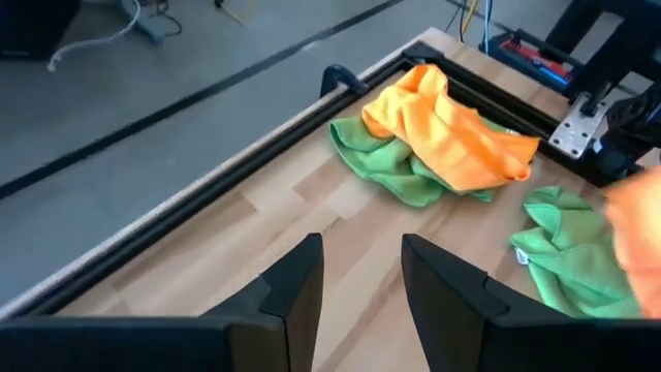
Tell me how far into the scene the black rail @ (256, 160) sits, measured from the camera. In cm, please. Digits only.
45.7
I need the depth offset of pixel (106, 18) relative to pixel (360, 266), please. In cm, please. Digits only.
165.1
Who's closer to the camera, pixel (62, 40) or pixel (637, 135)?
pixel (637, 135)
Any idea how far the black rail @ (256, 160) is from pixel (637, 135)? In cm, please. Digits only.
50.9
